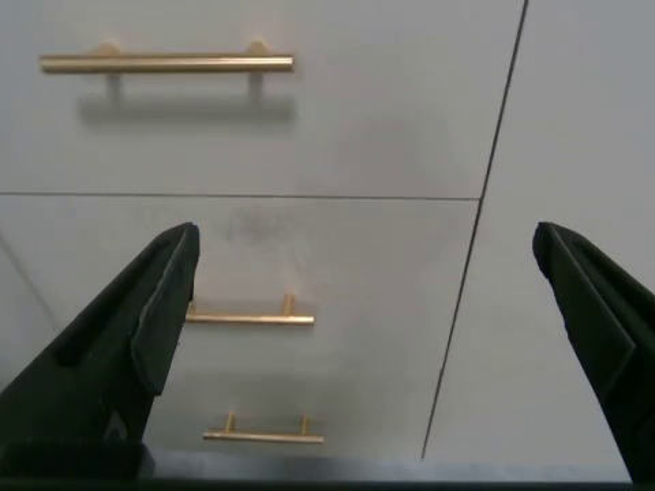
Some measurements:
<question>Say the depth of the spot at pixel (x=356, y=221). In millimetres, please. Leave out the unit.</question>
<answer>340</answer>
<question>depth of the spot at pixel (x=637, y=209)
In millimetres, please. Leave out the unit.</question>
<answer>326</answer>
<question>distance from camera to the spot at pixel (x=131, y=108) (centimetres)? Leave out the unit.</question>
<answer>28.1</answer>
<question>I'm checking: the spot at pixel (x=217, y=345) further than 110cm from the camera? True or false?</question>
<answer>False</answer>
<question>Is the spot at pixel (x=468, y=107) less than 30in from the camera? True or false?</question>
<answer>True</answer>
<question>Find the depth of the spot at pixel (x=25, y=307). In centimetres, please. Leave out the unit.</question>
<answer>42.6</answer>
